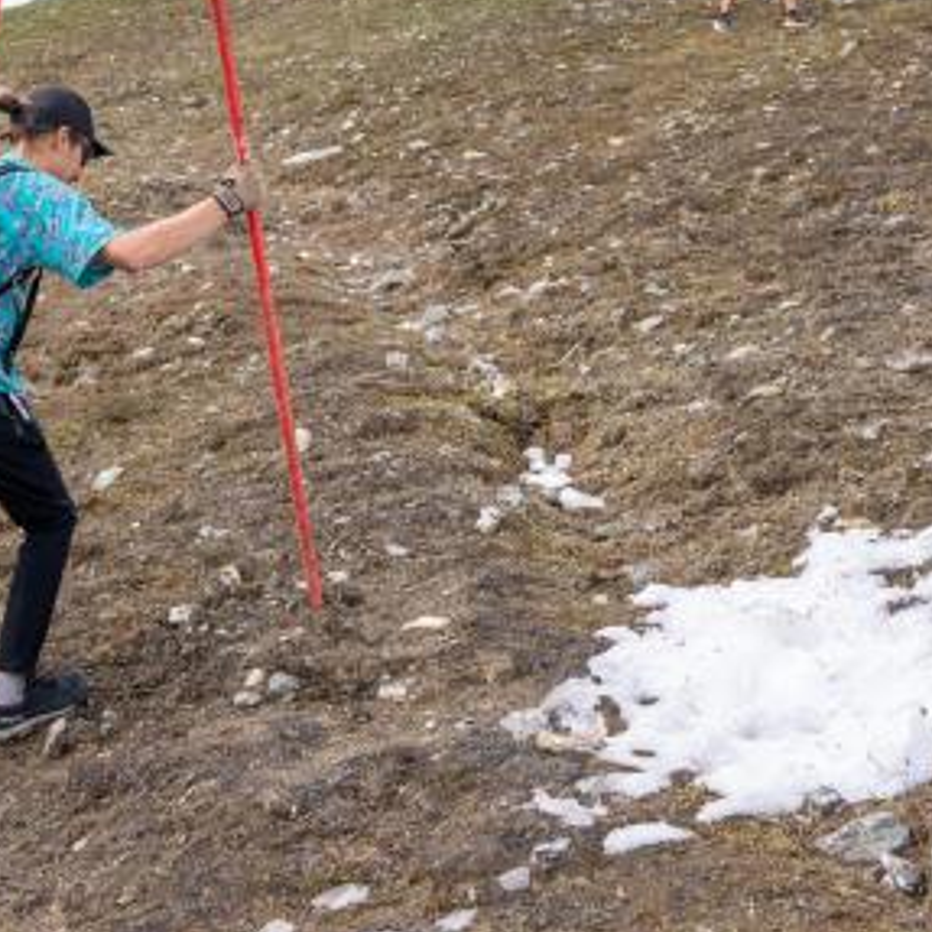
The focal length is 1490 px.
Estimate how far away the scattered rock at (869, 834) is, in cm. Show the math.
Opposite edges: (831, 856), (905, 823)
Physical size ≈ 23.7 cm
Size in pixels = √((905 - 831)² + (856 - 823)²) = 81 px
Distance from the camera = focal length · physical size / size in pixels = 1490 · 23.7 / 81 = 436.0 cm
